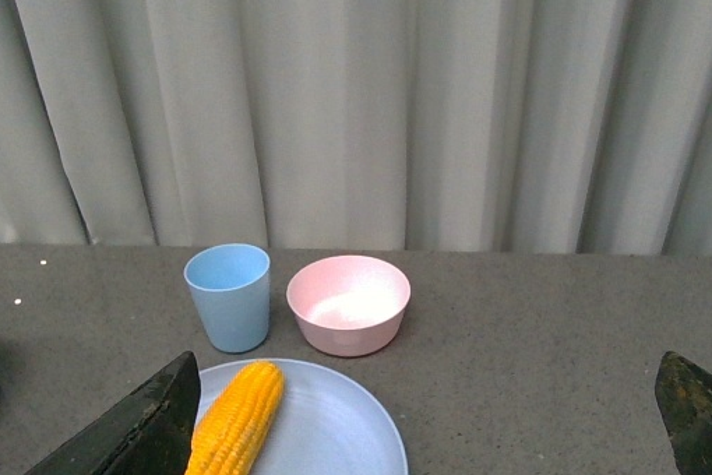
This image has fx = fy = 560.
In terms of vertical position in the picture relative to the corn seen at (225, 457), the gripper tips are further up.
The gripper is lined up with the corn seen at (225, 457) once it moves 4.2 in left and 9.6 in down.
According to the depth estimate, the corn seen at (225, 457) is 14.7 in from the camera.
